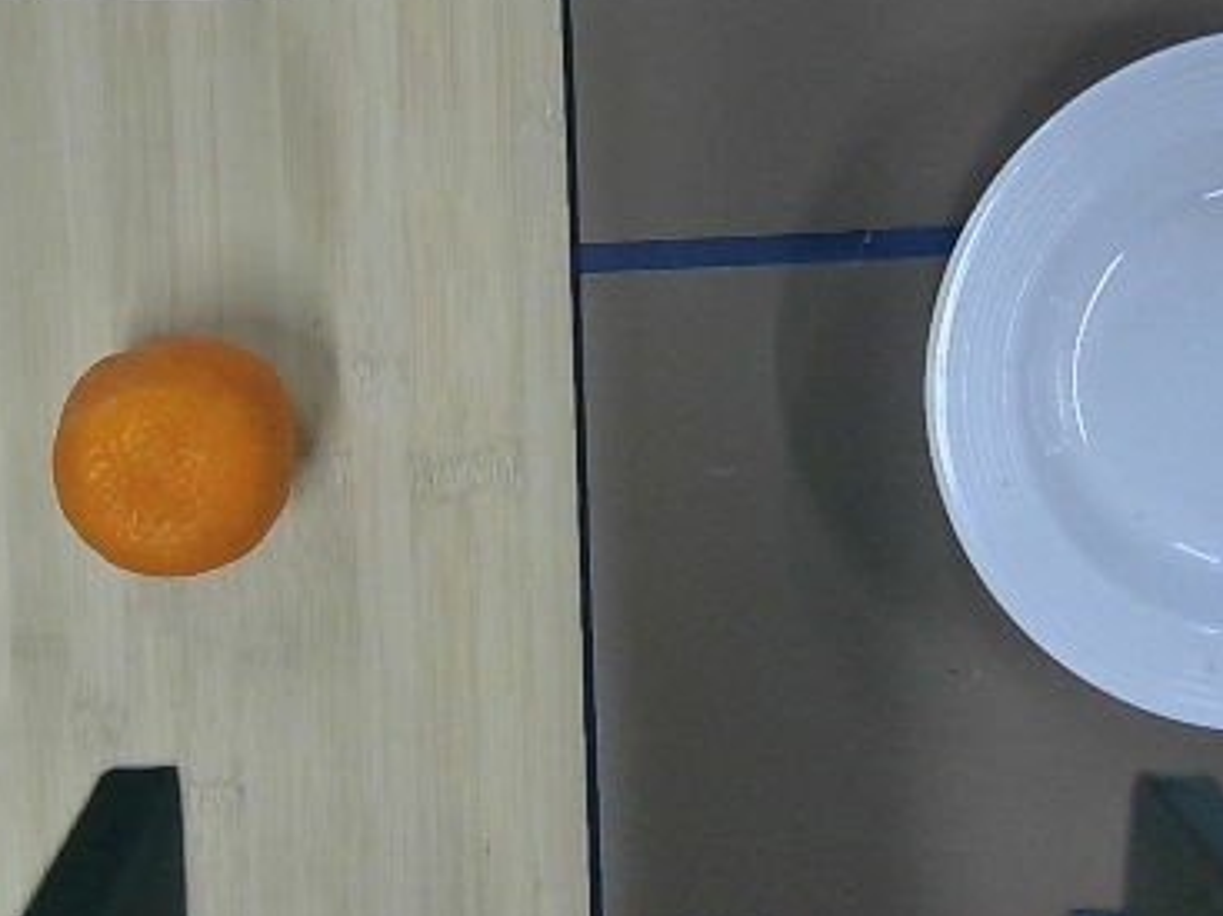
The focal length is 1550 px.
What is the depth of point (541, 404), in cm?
51.9
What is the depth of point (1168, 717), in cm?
49.4
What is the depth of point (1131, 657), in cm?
49.6
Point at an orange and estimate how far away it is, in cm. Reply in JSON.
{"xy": [174, 448], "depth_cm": 45.2}
